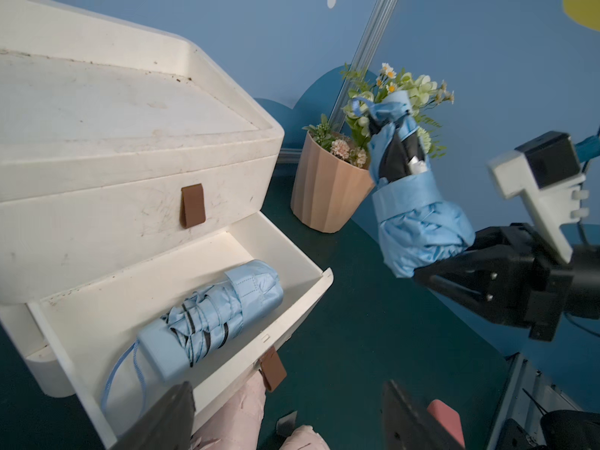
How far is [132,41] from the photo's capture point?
0.275m

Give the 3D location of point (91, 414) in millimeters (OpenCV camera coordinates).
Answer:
(-121, 103, 134)

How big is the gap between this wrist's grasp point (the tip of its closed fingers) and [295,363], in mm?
285

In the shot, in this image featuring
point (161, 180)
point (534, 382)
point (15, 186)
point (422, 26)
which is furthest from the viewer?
point (422, 26)

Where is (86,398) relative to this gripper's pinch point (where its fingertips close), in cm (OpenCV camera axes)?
(-12.3, 4.1, 4.7)

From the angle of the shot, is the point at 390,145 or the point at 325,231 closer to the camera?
the point at 390,145

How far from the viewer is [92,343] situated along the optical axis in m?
0.213

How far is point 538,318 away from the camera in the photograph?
211 millimetres

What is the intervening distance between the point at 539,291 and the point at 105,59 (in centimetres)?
45.1

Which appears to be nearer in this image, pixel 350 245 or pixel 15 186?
pixel 15 186

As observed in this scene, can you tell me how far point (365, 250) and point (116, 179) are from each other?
1.749ft

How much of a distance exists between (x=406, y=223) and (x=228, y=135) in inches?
7.10

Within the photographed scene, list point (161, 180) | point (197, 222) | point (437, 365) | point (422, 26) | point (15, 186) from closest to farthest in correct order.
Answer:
point (15, 186), point (161, 180), point (197, 222), point (437, 365), point (422, 26)

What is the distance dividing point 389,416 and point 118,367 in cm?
23.0

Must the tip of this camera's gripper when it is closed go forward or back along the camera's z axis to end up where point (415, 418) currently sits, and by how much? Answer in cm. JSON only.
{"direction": "back", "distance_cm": 2.2}

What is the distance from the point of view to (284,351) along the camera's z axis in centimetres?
35.2

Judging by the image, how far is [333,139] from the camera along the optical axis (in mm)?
551

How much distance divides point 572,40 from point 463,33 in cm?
17.1

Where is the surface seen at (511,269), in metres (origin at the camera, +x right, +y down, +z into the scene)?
(0.176, 0.035, 0.218)

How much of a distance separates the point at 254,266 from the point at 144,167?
6.20 inches

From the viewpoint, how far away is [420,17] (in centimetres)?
60.5

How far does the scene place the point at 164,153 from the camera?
0.178m

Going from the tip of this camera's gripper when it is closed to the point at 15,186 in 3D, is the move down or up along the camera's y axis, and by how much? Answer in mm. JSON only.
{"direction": "up", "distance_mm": 75}

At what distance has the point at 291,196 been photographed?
625 millimetres

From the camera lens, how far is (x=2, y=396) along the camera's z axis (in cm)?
21.6

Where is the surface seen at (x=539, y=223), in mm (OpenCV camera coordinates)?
(186, -1, 205)

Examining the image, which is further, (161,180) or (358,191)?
(358,191)
